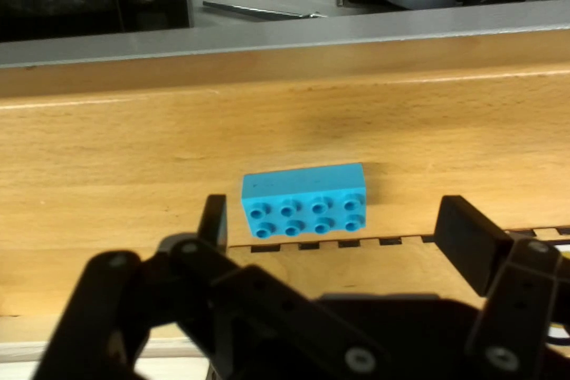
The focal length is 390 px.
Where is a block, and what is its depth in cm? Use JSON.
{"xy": [302, 201], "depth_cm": 20.0}
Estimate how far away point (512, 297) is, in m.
0.09
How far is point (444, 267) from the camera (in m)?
0.24
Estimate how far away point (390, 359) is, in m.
0.07
